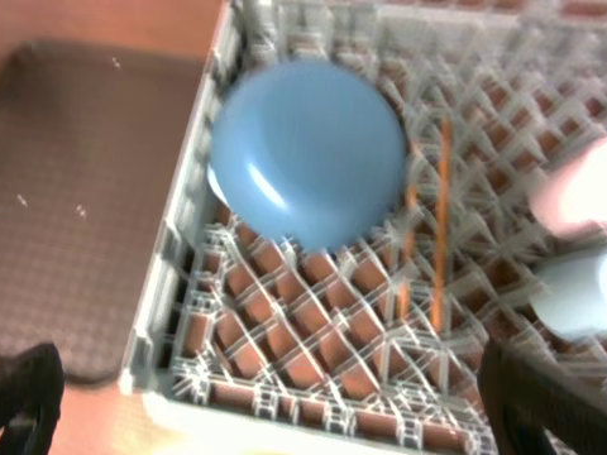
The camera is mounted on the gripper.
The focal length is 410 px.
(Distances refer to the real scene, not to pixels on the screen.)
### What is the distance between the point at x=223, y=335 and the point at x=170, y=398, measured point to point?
76 millimetres

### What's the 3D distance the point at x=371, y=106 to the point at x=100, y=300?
343 millimetres

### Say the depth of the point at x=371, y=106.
394 millimetres

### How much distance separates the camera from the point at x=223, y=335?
409 millimetres

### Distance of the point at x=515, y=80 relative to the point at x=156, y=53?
450 millimetres

